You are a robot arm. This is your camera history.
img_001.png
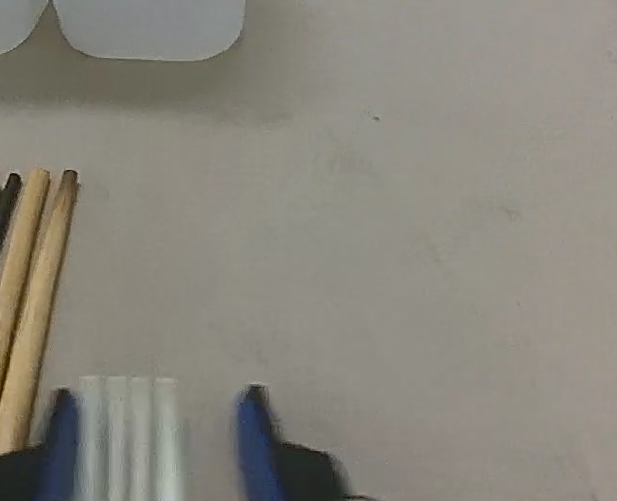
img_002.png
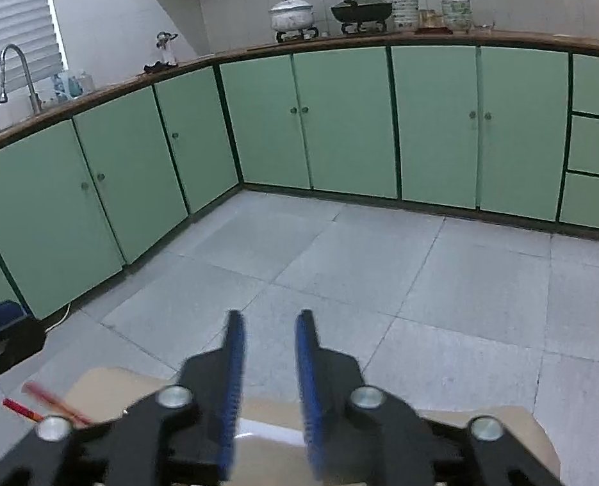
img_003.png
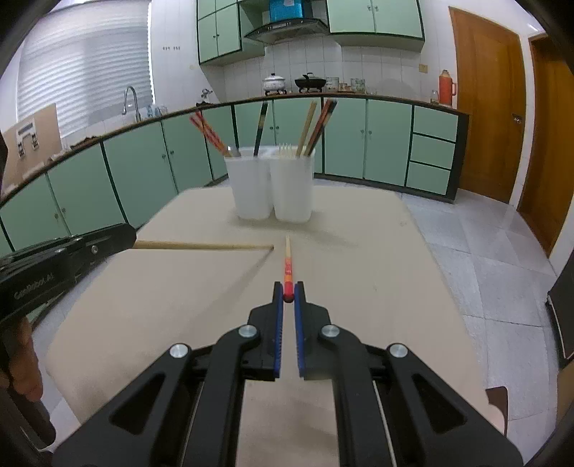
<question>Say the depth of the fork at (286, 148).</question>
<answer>It's 37.8 cm away.</answer>
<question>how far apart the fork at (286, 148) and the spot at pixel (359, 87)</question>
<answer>Around 158.4 cm, point to point.</answer>
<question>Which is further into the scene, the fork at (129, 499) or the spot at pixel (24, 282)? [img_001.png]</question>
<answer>My answer is the spot at pixel (24, 282).</answer>
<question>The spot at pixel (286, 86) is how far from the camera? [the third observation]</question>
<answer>Looks like 204.6 cm.</answer>
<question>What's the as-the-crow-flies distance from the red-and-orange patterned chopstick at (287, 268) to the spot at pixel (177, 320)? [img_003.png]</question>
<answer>Just about 17.5 cm.</answer>
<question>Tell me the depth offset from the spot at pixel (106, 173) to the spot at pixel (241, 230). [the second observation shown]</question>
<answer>39.7 cm behind.</answer>
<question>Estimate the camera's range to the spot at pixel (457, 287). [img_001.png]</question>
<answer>It's roughly 15.3 cm from the lens.</answer>
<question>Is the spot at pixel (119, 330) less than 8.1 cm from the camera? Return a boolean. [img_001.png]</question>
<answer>False</answer>
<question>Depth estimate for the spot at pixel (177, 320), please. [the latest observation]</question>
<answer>I'd say 22.7 cm.</answer>
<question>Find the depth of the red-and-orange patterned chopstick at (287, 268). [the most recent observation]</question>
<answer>Close to 14.8 cm.</answer>
